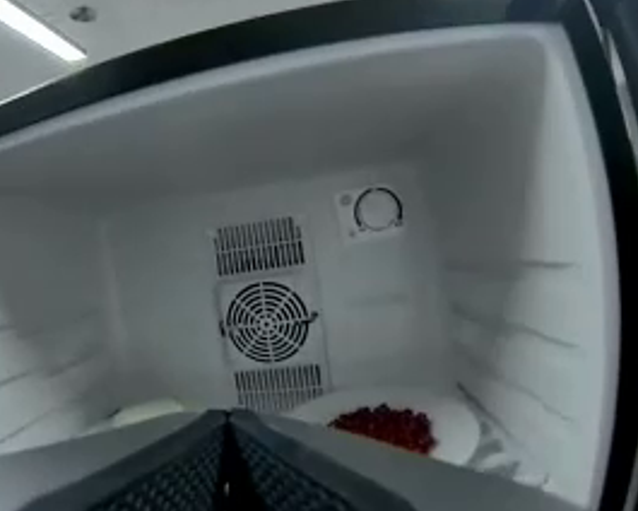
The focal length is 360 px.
**Estimate, in the real 3D scene, the distance from pixel (316, 461) to pixel (497, 309). I need it in millimetres. Tell me briefly.**
Approximately 218 mm.

**Please report the distance between the lens and pixel (316, 461). I need it in millimetres. Tell me briefly.**
Maybe 79 mm.

**Say the depth of pixel (494, 261). I need it in millimetres. Tell me briefly.**
I'd say 253 mm.

**Is pixel (444, 480) or is pixel (449, 54) the farther one from the camera? Tell me briefly.**
pixel (449, 54)

